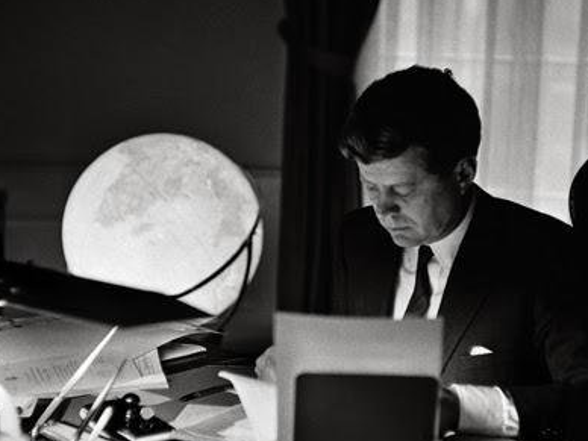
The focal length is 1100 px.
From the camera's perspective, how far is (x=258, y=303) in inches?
162

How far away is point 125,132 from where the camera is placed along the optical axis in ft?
13.2

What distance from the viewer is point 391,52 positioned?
379 cm

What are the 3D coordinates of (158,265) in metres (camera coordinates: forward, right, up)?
(3.35, -0.41, -0.14)

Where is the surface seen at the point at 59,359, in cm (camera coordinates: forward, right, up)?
(201, -43, -26)

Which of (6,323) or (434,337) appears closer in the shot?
(434,337)

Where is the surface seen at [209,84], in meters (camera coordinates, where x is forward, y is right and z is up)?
(4.01, -0.31, 0.50)

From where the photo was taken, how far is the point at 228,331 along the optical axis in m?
4.16

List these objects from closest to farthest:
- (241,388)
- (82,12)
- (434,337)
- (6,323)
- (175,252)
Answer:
(434,337) → (241,388) → (6,323) → (175,252) → (82,12)

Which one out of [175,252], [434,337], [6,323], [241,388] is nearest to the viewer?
[434,337]

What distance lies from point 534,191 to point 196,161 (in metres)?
1.17

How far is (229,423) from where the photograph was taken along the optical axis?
5.59 ft

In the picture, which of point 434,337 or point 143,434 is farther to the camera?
point 143,434

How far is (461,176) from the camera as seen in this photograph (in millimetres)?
2032

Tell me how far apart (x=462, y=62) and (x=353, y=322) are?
2.57 meters

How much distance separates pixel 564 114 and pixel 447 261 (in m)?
1.75

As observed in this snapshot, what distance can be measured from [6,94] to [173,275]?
3.65ft

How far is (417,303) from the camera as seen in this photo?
211 centimetres

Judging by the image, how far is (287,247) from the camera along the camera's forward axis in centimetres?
392

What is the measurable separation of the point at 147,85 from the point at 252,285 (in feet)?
2.72

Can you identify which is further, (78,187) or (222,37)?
(222,37)

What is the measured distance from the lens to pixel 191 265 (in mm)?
3368

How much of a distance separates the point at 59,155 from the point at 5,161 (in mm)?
197
